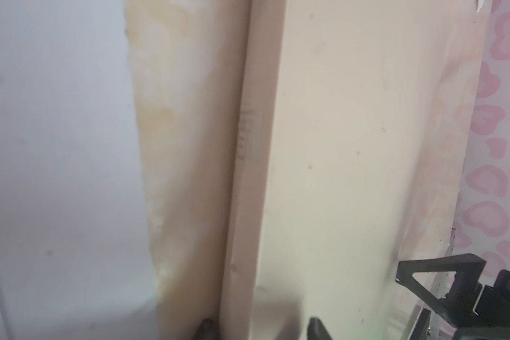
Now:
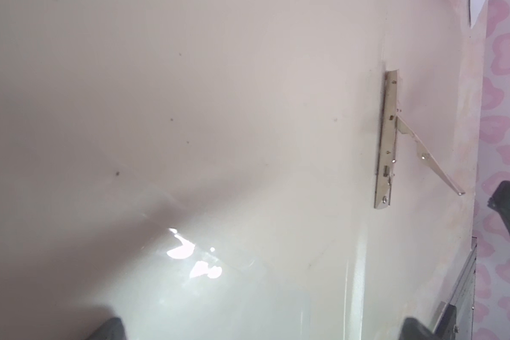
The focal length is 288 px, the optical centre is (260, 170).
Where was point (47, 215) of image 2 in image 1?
out of view
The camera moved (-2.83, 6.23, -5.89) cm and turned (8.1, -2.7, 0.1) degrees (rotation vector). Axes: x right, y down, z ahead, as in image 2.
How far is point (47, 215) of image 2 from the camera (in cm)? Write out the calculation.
Match in image 1: out of view, so can't triangulate
Depth ≈ 7.7 cm
